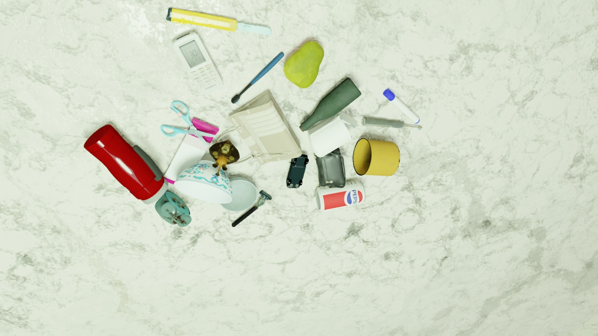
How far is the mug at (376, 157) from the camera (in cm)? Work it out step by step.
Opposite edges: (352, 157), (400, 157)
Actual size across the line of sight ~ 13.0 cm
Size in pixels = 400 - 352 = 48 px
Focal length ~ 430 px
Distance = focal length * actual size / size in pixels = 430 * 13.0 / 48 = 116.5 cm
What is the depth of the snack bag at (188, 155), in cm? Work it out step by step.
Opposite edges: (203, 120), (171, 184)
Actual size across the line of sight ~ 17.7 cm
Size in pixels = sqrt((203 - 171)**2 + (184 - 120)**2) = 72 px
Distance = focal length * actual size / size in pixels = 430 * 17.7 / 72 = 105.7 cm
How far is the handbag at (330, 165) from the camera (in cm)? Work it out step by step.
Opposite edges: (337, 148), (337, 187)
Actual size across the line of sight ~ 10.6 cm
Size in pixels = 187 - 148 = 39 px
Distance = focal length * actual size / size in pixels = 430 * 10.6 / 39 = 116.9 cm
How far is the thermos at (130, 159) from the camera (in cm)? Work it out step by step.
Opposite edges: (95, 131), (161, 196)
Actual size across the line of sight ~ 21.7 cm
Size in pixels = sqrt((161 - 95)**2 + (196 - 131)**2) = 93 px
Distance = focal length * actual size / size in pixels = 430 * 21.7 / 93 = 100.3 cm
